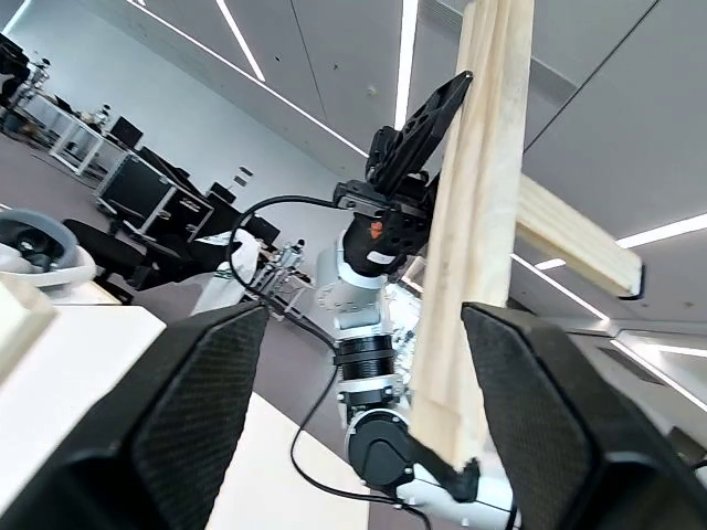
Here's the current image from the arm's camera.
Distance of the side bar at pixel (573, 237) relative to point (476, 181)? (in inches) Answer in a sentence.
The real-world distance between point (476, 181) and the side bar at pixel (573, 237) is approximately 3.9 inches.
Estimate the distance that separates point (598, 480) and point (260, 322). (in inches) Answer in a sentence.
The distance of point (598, 480) from point (260, 322) is about 3.1 inches.
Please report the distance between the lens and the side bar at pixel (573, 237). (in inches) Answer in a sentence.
From the viewpoint of this photo, the side bar at pixel (573, 237) is 9.4 inches away.
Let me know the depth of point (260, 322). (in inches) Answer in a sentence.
Relative to the camera, point (260, 322) sits at a depth of 3.6 inches.
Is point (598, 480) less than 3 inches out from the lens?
yep
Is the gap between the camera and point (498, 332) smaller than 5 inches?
yep
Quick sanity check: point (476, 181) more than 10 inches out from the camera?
nope
